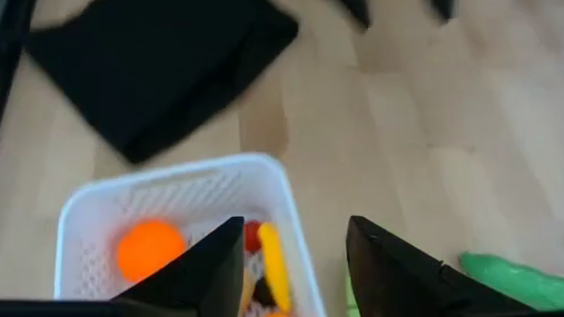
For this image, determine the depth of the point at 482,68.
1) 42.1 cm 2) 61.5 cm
1
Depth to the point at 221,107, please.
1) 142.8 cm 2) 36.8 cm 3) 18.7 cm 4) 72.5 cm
2
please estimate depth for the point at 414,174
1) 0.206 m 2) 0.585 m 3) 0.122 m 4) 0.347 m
4
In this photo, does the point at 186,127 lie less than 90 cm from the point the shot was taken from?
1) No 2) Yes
2
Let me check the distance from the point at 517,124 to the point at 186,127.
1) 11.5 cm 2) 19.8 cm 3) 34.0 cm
3
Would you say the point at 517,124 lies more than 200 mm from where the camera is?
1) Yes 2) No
1
